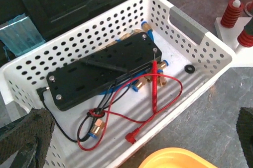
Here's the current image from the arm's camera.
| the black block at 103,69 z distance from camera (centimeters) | 34.3 |
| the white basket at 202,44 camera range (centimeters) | 33.1 |
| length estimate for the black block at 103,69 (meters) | 0.200 |
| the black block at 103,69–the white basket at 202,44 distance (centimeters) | 17.7 |
